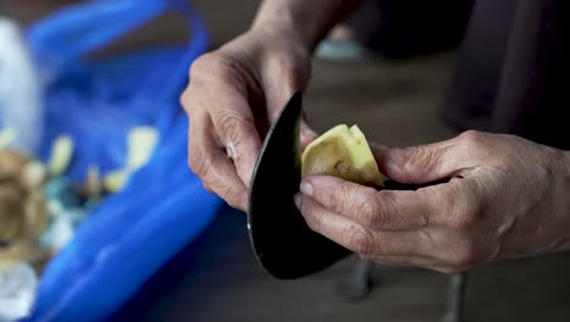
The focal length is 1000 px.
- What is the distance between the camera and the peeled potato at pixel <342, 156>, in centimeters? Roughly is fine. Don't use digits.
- Fifty-five centimetres.
